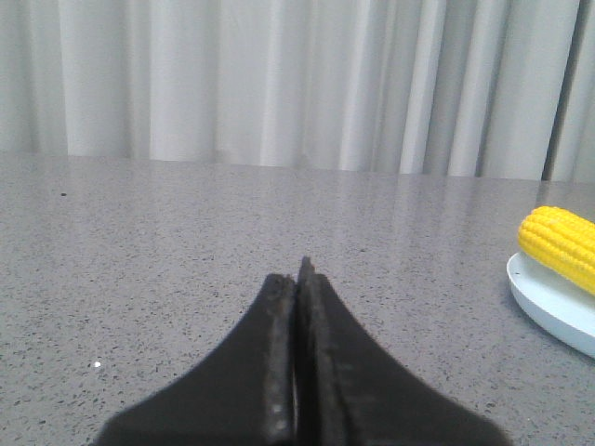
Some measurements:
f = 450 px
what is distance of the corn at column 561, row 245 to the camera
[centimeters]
approx. 35.8 cm
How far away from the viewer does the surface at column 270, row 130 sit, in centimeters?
approx. 73.0 cm
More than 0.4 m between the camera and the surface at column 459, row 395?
no
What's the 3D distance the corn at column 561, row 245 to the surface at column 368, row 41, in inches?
approx. 17.5 in
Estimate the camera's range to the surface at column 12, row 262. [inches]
approx. 14.5 in
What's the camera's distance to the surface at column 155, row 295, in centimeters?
approx. 33.2 cm
